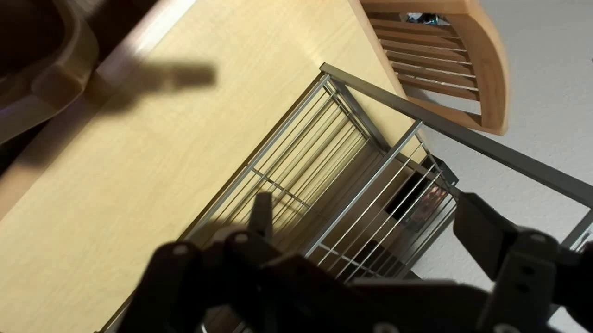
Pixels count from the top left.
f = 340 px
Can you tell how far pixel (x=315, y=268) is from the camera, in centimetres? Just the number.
9.3
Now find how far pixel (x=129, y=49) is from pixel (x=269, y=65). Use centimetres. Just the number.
19.9
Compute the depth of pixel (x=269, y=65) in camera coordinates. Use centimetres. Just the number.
53.0
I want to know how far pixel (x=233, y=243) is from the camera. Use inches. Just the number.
4.4
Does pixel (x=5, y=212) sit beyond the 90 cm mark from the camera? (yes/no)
No.
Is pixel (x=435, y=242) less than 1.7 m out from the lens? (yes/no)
Yes.
